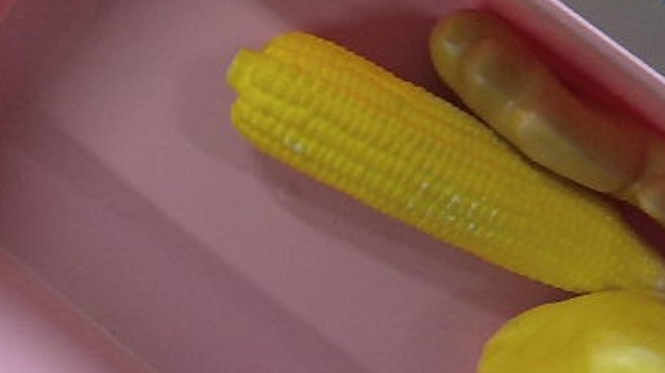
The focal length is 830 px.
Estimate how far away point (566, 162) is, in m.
0.296
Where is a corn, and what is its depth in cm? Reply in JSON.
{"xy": [315, 107], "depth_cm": 30.6}
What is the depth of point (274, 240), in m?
0.367
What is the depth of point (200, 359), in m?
0.380
